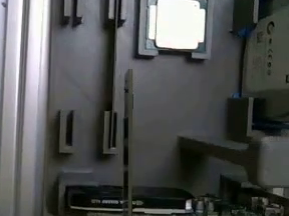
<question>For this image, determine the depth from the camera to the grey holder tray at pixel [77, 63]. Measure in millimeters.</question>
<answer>341 millimeters</answer>
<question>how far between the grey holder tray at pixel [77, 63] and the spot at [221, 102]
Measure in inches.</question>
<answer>5 inches</answer>
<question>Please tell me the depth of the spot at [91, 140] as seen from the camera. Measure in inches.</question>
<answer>13 inches</answer>
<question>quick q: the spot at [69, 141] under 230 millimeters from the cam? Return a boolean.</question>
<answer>false</answer>
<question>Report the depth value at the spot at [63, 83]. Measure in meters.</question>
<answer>0.34 meters</answer>
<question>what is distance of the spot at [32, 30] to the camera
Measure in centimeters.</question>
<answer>34 centimeters</answer>
